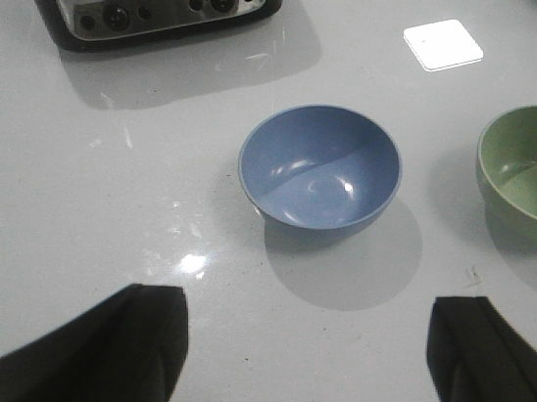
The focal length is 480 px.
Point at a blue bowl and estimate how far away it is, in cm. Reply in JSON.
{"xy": [320, 166], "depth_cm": 45.7}
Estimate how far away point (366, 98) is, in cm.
52.2
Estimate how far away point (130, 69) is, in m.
0.547
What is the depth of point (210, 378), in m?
0.352
